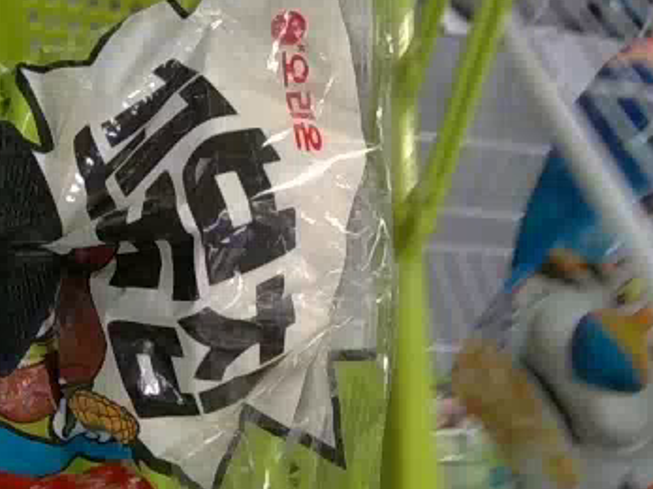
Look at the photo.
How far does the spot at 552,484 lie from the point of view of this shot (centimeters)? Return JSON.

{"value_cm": 45.2}

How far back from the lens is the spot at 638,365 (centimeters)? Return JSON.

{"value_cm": 41.7}

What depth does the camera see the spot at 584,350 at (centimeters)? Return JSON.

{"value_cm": 44.3}

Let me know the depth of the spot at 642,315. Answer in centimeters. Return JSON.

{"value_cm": 42.3}

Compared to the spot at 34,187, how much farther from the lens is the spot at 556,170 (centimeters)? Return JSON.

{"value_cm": 32.9}

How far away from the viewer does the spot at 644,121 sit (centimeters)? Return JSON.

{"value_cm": 43.8}

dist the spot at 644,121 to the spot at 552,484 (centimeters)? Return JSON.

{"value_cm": 22.5}

